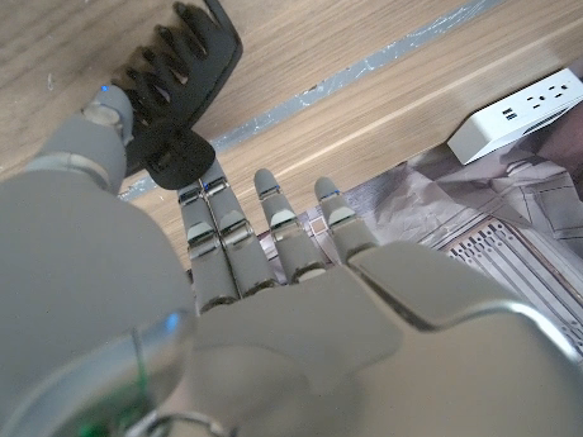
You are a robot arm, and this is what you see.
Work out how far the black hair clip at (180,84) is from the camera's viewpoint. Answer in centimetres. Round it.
12
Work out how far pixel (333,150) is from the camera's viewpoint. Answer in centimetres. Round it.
33
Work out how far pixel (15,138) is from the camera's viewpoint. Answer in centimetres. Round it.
13
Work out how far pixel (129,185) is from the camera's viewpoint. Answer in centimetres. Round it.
21
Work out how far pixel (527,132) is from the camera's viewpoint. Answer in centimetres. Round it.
49
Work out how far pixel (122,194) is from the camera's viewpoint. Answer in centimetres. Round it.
21
